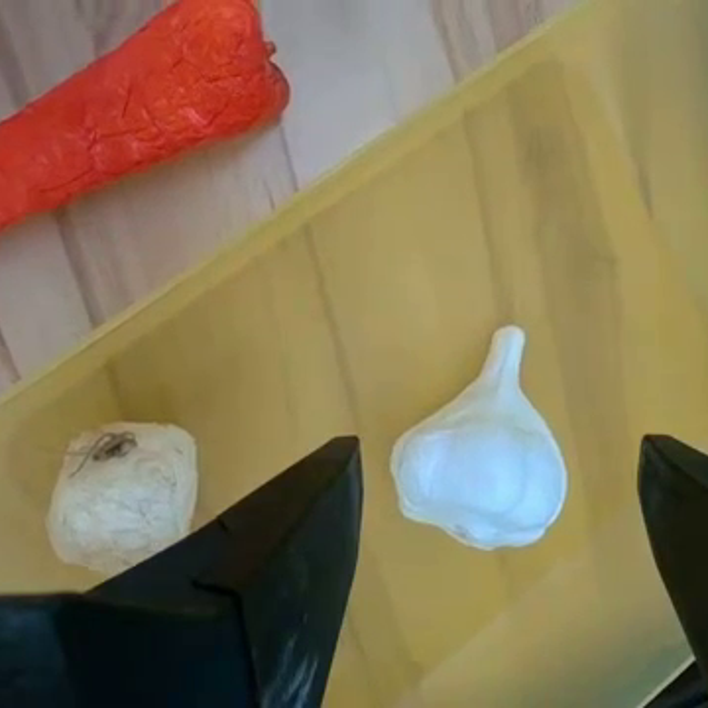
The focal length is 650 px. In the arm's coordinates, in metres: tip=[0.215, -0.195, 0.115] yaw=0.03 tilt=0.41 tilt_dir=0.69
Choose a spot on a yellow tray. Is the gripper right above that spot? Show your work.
Yellow tray: pixel (632, 295)
Going straight down, the gripper lands at: (354, 371)
Gap right in the image: about 0.109 m
Gap up in the image: about 0.026 m
Image right, in the arm's axes = (cos(yaw), sin(yaw)) = (cos(0.03), sin(0.03)) = (1.000, 0.030)
Image up, in the arm's axes = (-sin(yaw), cos(yaw)) = (-0.030, 1.000)
Move = gap right * image right + gap up * image up = 0.109 * (1.000, 0.030) + 0.026 * (-0.030, 1.000) = (0.108, 0.029) m
New position = tip + move = (0.215, -0.195) + (0.108, 0.029) = (0.323, -0.166) m
Distance to move = sqrt(0.108^2 + 0.029^2) = 0.112 m
Lined up (within 0.02 m)? 0.112 >= 0.02, so no
